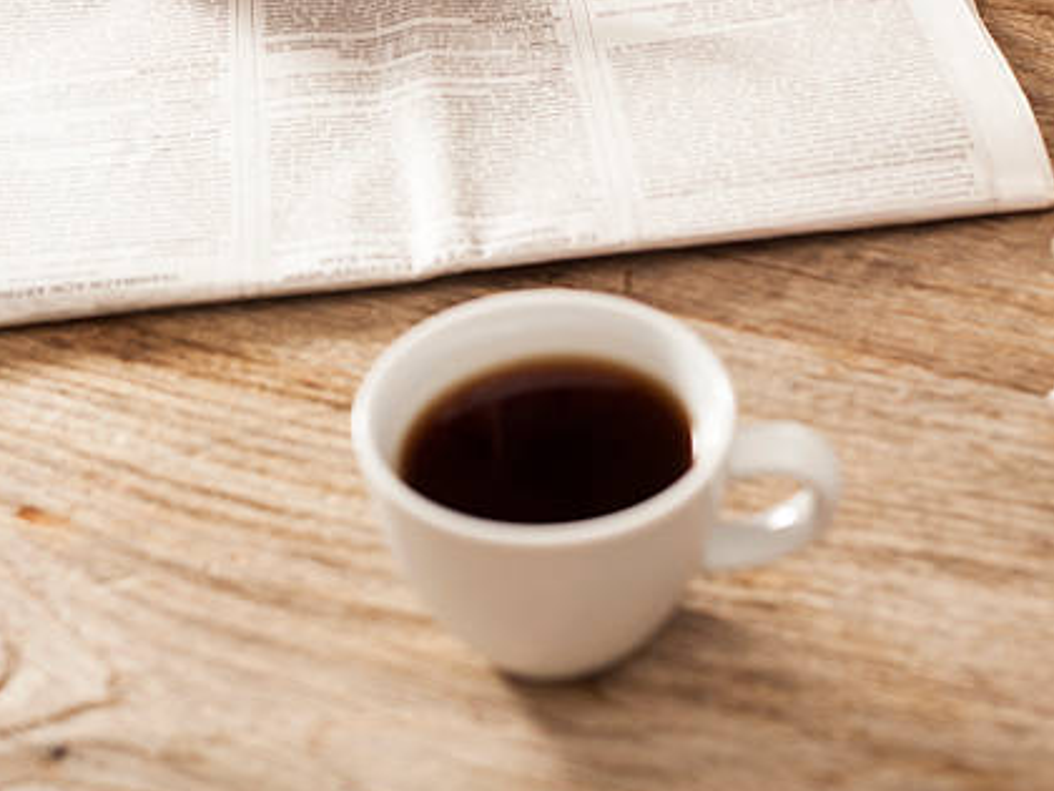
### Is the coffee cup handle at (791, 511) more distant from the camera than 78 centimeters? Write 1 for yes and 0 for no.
0

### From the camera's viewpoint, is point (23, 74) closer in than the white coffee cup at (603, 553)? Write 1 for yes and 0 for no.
0

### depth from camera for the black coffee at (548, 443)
It's 43.3 centimeters away.

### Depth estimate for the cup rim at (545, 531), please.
Maybe 38.5 centimeters.

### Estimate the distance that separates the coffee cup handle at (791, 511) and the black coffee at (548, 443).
About 5.8 centimeters.

